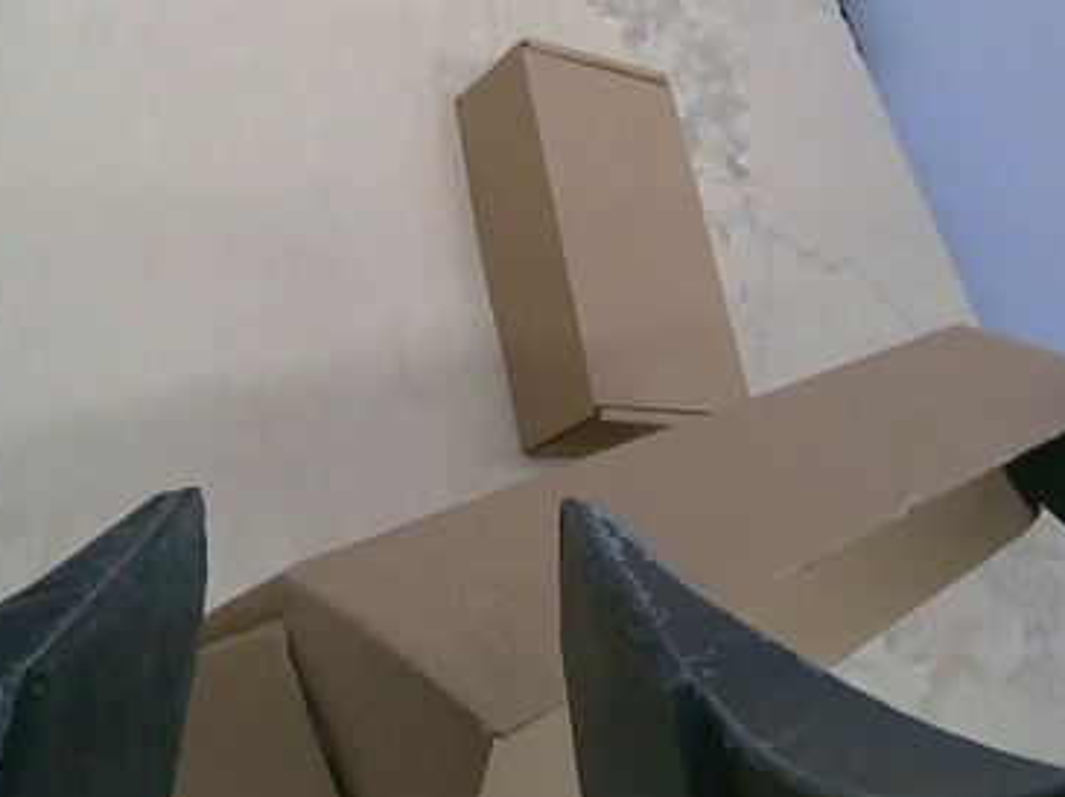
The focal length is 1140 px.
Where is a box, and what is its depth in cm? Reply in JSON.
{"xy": [614, 328], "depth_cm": 47.2}
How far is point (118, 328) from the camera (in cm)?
40.9
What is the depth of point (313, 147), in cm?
49.0
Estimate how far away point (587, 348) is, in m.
0.460
